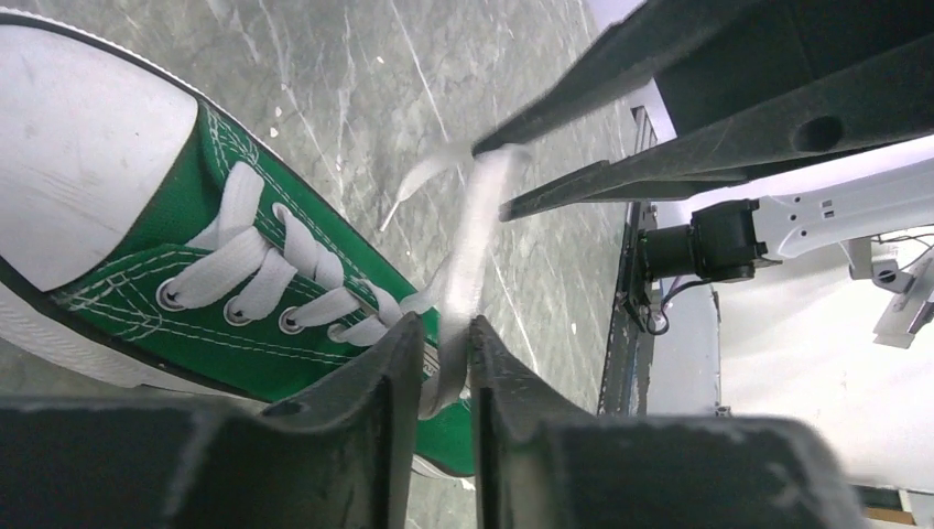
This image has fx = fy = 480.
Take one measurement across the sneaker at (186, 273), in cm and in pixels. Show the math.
Physical span ≈ 8.7 cm
Opposite edges: (145, 384), (241, 126)
Span in the image = √((241 - 145)² + (384 - 126)²) = 275 px
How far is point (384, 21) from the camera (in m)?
0.277
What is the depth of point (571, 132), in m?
0.492
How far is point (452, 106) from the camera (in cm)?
32.1
